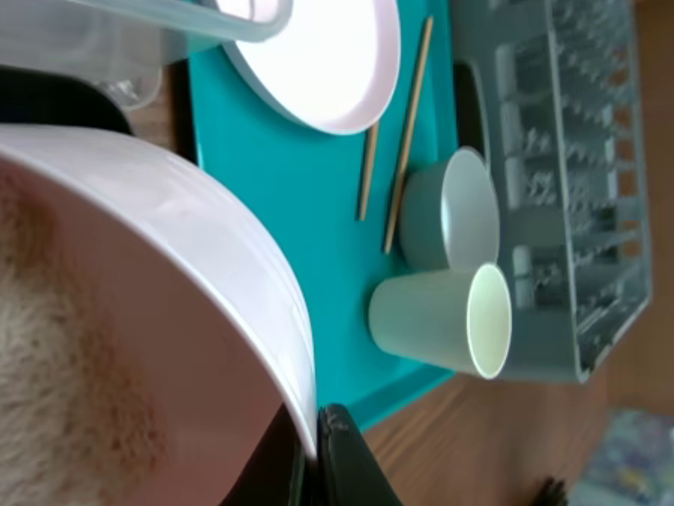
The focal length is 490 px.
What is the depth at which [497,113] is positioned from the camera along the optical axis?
0.470 meters

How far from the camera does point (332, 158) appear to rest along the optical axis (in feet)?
1.132

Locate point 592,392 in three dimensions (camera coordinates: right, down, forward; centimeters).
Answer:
(46.0, 25.3, 89.9)

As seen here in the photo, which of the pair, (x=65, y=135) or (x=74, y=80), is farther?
(x=74, y=80)

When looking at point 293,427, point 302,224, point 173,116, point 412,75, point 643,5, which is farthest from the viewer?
point 643,5

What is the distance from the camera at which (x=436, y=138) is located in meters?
0.470

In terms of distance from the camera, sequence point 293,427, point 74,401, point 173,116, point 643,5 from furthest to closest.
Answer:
point 643,5
point 173,116
point 74,401
point 293,427

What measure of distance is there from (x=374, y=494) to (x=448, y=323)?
0.860ft

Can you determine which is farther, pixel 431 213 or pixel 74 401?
pixel 431 213

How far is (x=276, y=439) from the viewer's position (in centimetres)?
7.5

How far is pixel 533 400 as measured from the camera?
65.2cm

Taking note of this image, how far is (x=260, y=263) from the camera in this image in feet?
0.317

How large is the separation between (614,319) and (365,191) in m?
0.493

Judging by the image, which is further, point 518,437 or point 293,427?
point 518,437

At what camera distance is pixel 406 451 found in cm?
40.9

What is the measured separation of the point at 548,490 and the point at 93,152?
2.523 feet

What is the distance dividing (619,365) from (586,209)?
1.283 ft

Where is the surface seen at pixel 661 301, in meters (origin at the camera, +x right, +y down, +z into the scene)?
(0.603, 0.090, 0.931)

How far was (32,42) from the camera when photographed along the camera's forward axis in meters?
0.146

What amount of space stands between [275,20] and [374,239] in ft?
0.773

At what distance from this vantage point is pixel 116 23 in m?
0.135

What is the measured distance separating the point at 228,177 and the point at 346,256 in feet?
0.372

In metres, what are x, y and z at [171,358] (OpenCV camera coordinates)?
(-0.044, 0.028, 0.128)
